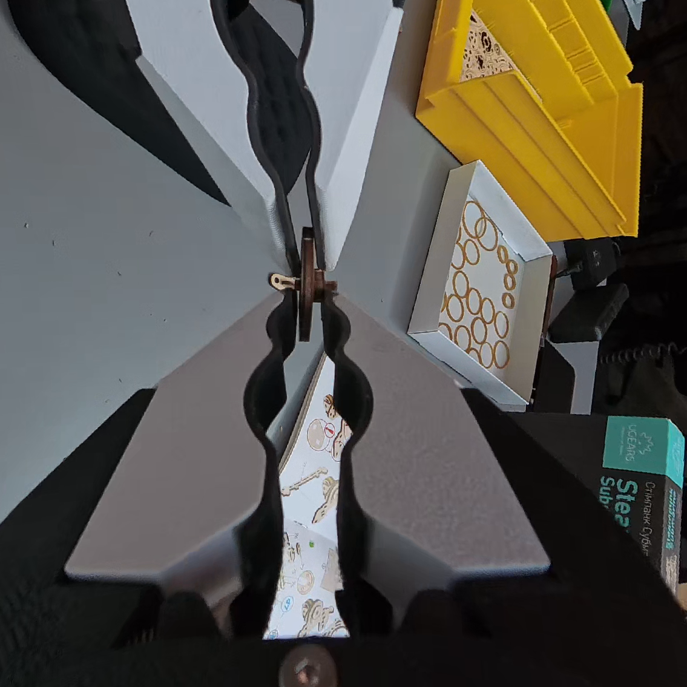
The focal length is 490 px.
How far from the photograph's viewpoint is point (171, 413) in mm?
88

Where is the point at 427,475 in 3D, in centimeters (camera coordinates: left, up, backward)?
(-1.3, -2.1, -7.9)

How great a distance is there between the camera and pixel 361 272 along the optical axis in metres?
0.396

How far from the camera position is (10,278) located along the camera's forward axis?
22.5 cm

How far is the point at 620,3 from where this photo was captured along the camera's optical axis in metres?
0.988

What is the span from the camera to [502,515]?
73 millimetres

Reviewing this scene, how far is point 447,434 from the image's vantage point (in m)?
0.087

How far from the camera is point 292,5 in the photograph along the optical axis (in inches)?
14.20

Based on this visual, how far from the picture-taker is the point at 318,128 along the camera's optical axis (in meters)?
0.118

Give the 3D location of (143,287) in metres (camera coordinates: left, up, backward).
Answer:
(0.114, 0.032, -0.270)

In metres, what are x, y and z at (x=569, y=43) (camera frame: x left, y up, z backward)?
(-0.253, 0.340, -0.563)

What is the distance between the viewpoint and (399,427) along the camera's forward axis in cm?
8.8
